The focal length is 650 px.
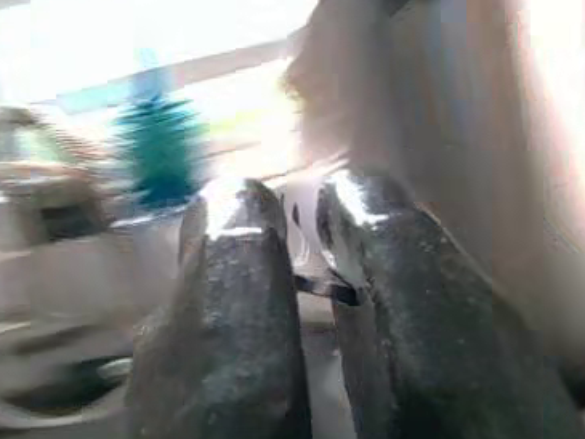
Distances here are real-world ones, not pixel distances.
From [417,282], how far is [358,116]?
0.379 metres

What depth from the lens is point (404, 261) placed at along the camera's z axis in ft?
0.226

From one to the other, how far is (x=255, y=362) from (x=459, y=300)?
0.021 meters

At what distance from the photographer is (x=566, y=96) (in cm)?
33.6

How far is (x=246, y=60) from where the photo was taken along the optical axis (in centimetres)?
65.4

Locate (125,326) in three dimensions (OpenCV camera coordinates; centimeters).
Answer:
(-14.6, 9.2, 54.3)

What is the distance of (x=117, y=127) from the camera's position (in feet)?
1.372

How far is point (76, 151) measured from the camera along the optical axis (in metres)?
0.514

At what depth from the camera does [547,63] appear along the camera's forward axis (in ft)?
1.099

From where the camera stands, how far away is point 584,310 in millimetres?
346

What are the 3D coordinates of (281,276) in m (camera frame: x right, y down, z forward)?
(-0.001, 0.006, 0.066)

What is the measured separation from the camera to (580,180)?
339 mm

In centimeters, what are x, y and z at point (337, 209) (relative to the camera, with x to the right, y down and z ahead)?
(0.6, -0.2, 8.4)

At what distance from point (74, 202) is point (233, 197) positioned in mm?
522

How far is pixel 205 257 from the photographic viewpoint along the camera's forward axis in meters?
0.068
